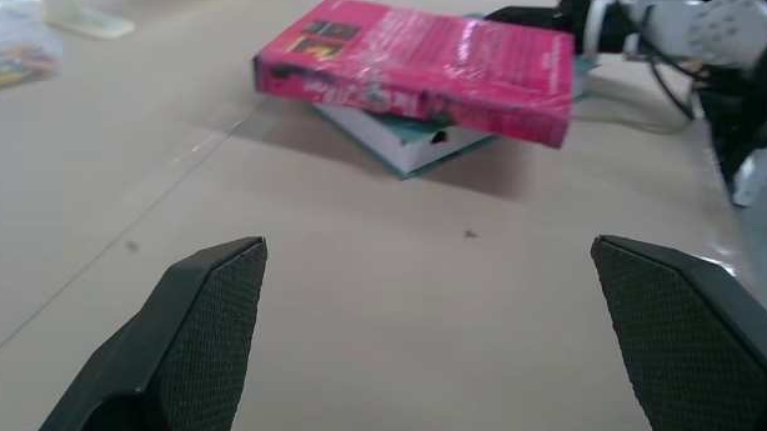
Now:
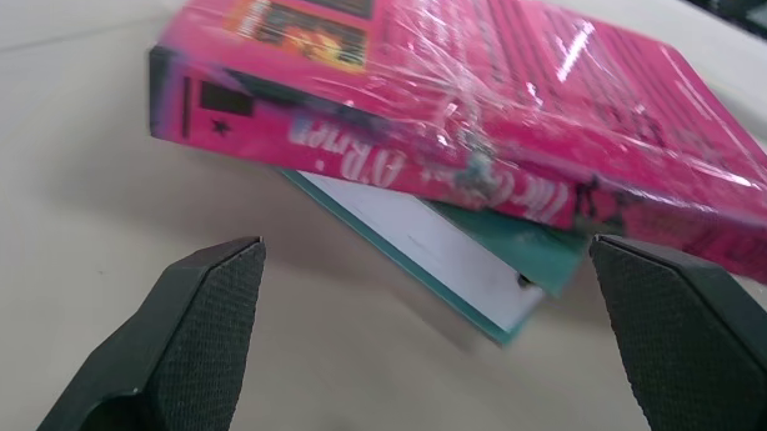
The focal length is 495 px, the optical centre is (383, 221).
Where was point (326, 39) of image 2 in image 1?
moved
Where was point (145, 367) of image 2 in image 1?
on the gripper
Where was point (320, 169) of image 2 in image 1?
moved
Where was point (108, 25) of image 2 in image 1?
[75, 263]
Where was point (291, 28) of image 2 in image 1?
moved
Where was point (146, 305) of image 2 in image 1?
on the gripper
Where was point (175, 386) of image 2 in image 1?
on the gripper
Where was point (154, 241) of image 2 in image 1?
out of view
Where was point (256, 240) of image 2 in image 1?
on the gripper
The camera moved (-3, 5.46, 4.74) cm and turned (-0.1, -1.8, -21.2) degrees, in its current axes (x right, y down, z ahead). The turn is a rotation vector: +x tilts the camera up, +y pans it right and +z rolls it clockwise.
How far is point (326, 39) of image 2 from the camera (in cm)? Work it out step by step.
Match in image 1: it moved, so can't triangulate
Depth by eye ~ 16.0 cm
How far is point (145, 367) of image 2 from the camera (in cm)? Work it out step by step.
Match in image 1: it moves with the camera, so can't triangulate
Depth by eye ~ 5.9 cm
